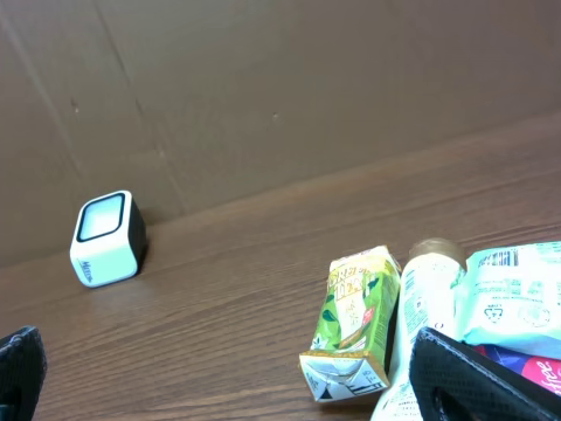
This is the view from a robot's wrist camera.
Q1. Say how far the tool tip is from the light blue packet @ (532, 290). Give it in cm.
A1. 20.5

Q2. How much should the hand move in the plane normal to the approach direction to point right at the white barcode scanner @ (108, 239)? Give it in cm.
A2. 16.2 left, 18.0 down

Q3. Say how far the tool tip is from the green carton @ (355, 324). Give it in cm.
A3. 19.9

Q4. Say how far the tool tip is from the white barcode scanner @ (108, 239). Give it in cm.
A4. 44.9

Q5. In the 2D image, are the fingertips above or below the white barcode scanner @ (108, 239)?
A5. below

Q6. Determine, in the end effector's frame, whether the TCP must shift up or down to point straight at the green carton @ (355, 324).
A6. down

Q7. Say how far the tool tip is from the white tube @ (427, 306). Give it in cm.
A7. 21.3

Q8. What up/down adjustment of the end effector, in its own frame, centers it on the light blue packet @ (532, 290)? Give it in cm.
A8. 5.6 down

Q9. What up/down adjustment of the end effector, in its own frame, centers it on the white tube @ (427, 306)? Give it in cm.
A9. 9.5 down

